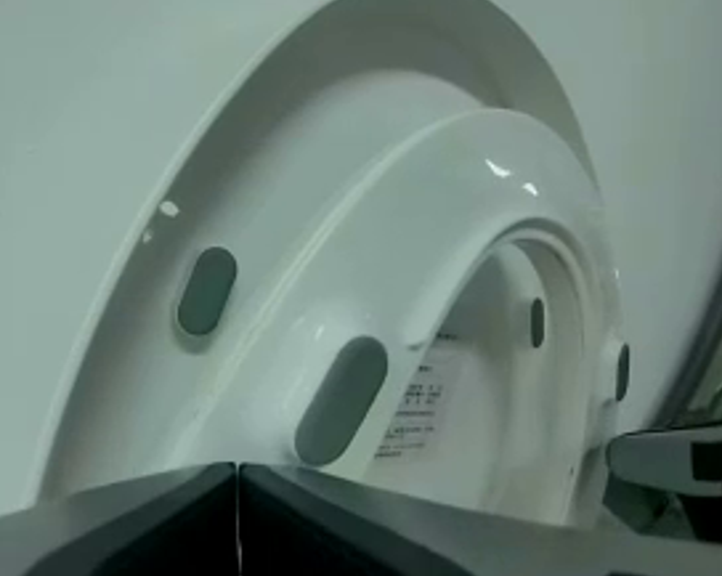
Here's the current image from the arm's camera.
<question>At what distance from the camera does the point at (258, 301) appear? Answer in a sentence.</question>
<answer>From the viewpoint of this photo, the point at (258, 301) is 18.7 cm away.</answer>
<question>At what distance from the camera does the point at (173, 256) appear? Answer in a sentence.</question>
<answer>From the viewpoint of this photo, the point at (173, 256) is 15.1 cm away.</answer>
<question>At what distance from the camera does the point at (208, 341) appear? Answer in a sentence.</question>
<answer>From the viewpoint of this photo, the point at (208, 341) is 17.4 cm away.</answer>
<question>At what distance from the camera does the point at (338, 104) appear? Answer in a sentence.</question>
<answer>From the viewpoint of this photo, the point at (338, 104) is 19.8 cm away.</answer>
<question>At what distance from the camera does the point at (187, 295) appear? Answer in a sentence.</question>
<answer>From the viewpoint of this photo, the point at (187, 295) is 15.8 cm away.</answer>
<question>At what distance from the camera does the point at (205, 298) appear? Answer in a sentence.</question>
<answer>From the viewpoint of this photo, the point at (205, 298) is 16.5 cm away.</answer>
